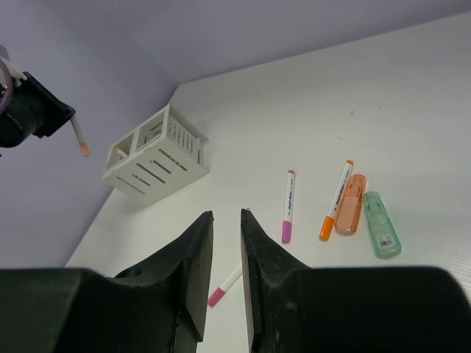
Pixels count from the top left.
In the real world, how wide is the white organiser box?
around 8.5 inches
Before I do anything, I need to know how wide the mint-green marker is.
around 1.0 inches
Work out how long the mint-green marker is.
around 3.2 inches
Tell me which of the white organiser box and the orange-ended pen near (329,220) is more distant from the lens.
the white organiser box
